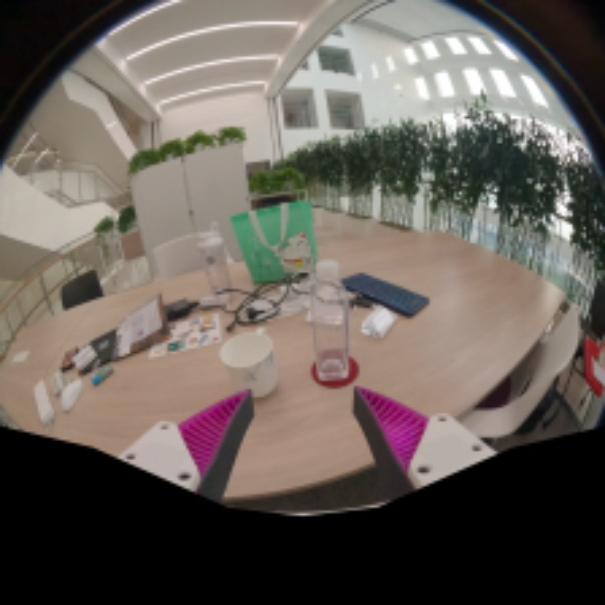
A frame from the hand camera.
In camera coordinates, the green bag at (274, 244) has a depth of 0.76 meters.
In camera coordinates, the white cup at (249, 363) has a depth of 0.37 meters.
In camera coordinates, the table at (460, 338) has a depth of 0.45 meters.
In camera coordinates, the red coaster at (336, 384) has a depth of 0.40 meters.
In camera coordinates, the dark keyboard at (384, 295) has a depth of 0.65 meters.
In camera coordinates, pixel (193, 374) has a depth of 0.45 meters.
